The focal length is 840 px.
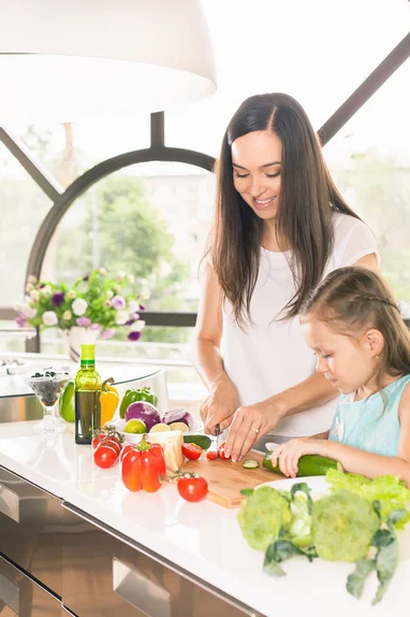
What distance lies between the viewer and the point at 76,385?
82.8 inches

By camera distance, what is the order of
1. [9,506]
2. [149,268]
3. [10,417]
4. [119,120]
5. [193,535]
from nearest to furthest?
1. [193,535]
2. [9,506]
3. [10,417]
4. [119,120]
5. [149,268]

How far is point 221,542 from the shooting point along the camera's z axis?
138 cm

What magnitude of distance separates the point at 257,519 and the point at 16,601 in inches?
39.3

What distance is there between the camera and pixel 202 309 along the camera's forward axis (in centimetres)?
247

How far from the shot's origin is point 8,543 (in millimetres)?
2060

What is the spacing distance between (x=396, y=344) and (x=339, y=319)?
0.48 ft

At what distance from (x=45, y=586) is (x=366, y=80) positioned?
3.35 m

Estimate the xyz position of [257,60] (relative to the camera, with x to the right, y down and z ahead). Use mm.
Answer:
(325, -1545, 5208)

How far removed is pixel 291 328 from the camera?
7.28ft

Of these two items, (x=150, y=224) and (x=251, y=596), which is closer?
(x=251, y=596)

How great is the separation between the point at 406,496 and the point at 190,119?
5.06 metres

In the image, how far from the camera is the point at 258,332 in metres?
2.25

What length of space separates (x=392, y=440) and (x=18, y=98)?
1220mm

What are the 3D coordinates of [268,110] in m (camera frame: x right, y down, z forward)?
(0.16, -0.50, 2.10)

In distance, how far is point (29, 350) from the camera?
533 cm

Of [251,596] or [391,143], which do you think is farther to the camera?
[391,143]

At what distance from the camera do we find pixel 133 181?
306 inches

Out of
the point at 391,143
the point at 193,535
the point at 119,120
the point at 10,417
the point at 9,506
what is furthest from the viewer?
the point at 119,120

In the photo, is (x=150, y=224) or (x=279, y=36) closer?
(x=279, y=36)

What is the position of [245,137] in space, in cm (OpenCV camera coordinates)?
(10, -43, 209)

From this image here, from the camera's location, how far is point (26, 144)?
5.37 meters

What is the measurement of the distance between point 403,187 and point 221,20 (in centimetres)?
153
